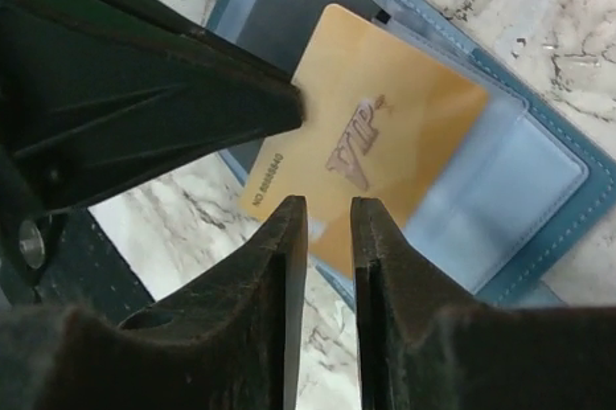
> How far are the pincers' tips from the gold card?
around 39 mm
